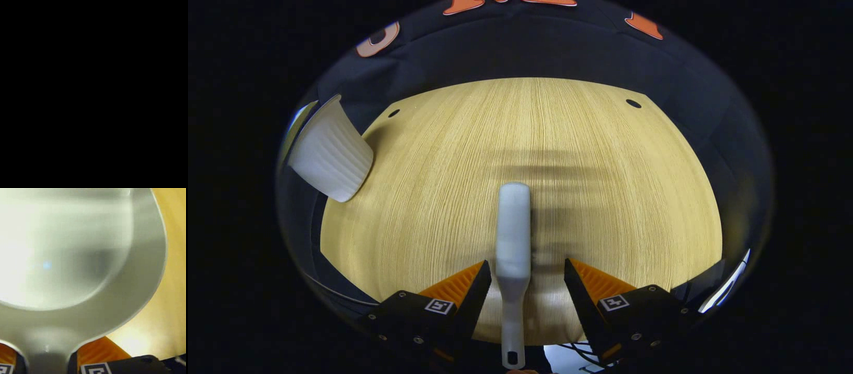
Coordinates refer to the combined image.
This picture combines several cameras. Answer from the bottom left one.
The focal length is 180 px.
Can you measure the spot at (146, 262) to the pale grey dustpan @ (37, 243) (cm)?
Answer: Approximately 9.3 cm
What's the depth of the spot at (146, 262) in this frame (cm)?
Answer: Approximately 14.4 cm
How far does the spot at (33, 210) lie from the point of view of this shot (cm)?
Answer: Approximately 12.6 cm
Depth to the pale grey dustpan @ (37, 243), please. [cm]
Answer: Approximately 13.4 cm
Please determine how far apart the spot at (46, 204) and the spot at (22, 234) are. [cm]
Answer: Approximately 3.6 cm
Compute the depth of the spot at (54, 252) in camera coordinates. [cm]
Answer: Approximately 14.0 cm
